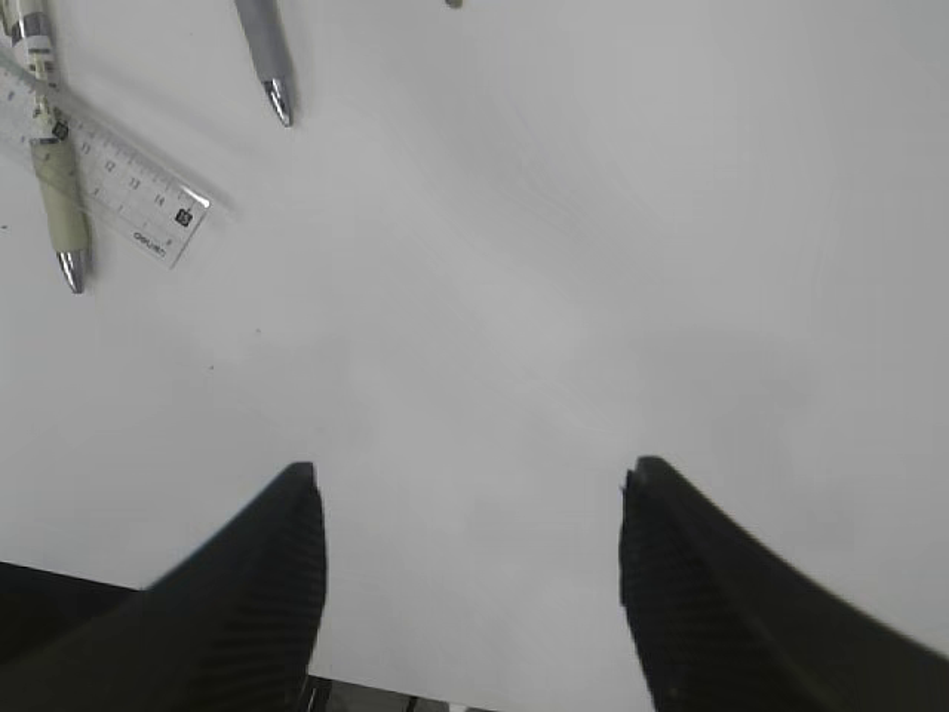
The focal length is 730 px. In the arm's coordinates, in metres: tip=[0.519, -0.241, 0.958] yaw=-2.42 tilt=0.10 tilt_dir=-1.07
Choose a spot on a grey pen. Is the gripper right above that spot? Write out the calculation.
Grey pen: at (272, 48)
Spot straight below the gripper: (452, 253)
Gap right in the picture ~ -0.061 m
Gap up in the picture ~ 0.073 m
Picture right, in the arm's axes = (cos(yaw), sin(yaw)) = (cos(-2.42), sin(-2.42)) = (-0.751, -0.661)
Picture up, in the arm's axes = (-sin(yaw), cos(yaw)) = (0.661, -0.751)
Move = gap right * picture right + gap up * picture up = -0.061 * (-0.751, -0.661) + 0.073 * (0.661, -0.751) = (0.094, -0.015) m
Target = tip + move = (0.519, -0.241) + (0.094, -0.015) = (0.613, -0.256) m
Length of the move = sqrt(0.094**2 + (-0.015)**2) = 0.095 m
Lined up (within 0.02 m)? 0.095 >= 0.02, so no
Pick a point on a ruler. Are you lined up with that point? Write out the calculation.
Ruler: at (129, 193)
Spot straight below the gripper: (452, 253)
Gap right in the picture ~ -0.111 m
Gap up in the picture ~ 0.025 m
Picture right, in the arm's axes = (cos(yaw), sin(yaw)) = (cos(-2.42), sin(-2.42)) = (-0.751, -0.661)
Picture up, in the arm's axes = (-sin(yaw), cos(yaw)) = (0.661, -0.751)
Move = gap right * picture right + gap up * picture up = -0.111 * (-0.751, -0.661) + 0.025 * (0.661, -0.751) = (0.100, 0.055) m
Target = tip + move = (0.519, -0.241) + (0.100, 0.055) = (0.619, -0.186) m
Length of the move = sqrt(0.100**2 + 0.055**2) = 0.114 m
Lined up (within 0.02 m)? 0.114 >= 0.02, so no
